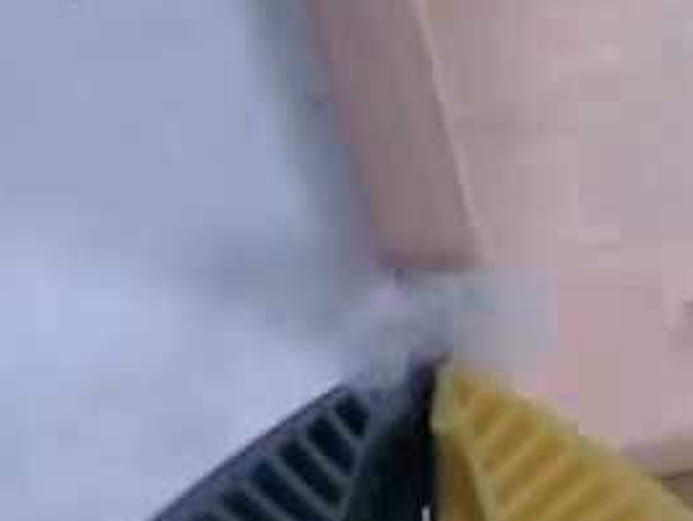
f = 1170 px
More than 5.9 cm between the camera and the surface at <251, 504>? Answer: yes
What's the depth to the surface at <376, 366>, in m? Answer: 0.126 m
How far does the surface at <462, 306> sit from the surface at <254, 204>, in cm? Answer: 2.4 cm
